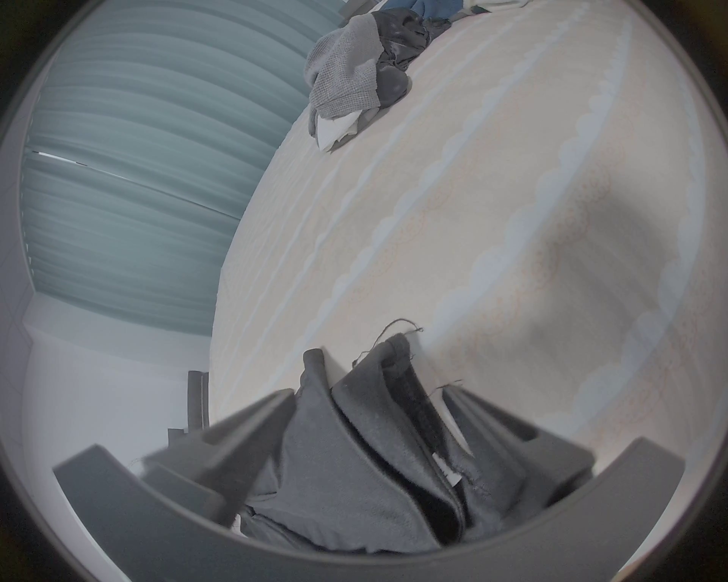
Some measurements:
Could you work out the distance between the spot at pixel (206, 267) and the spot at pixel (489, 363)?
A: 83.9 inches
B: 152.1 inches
A: 83.9 inches
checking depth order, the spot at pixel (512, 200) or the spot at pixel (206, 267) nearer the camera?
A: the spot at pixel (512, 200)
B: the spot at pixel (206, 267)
A: the spot at pixel (512, 200)
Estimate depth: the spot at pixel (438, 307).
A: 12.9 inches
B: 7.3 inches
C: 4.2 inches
C: 4.2 inches
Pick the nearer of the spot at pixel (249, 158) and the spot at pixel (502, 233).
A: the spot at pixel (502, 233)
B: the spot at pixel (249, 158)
A: the spot at pixel (502, 233)
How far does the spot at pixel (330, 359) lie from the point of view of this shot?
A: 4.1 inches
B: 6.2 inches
B: 6.2 inches
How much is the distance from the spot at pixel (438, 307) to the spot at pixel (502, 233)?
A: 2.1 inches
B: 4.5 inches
A: 2.1 inches
